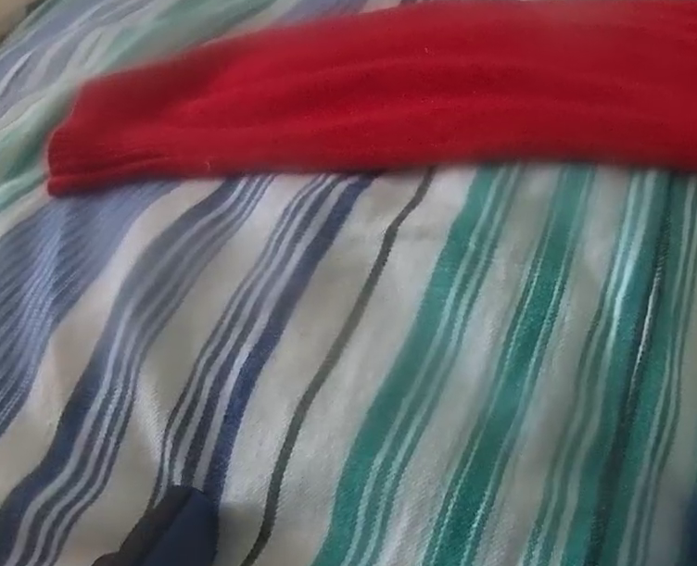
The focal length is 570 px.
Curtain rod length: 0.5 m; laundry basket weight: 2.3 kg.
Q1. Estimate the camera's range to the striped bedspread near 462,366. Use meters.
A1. 0.103

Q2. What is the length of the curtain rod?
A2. The curtain rod is 0.5 m long.

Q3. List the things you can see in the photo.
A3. Red cloth item, striped fabric, dark gripper tip

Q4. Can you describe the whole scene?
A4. A red piece of soft fabric lies across a striped cloth that fills most of the view. The cloth is whitish with blue, green and dark stripes. A dark tip, probably part of the gripper, pokes in at the bottom edge.

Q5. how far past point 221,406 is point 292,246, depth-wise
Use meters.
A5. 0.025

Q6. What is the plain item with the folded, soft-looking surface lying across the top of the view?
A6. It is a piece of red fabric, possibly part of a garment such as a sleeve.

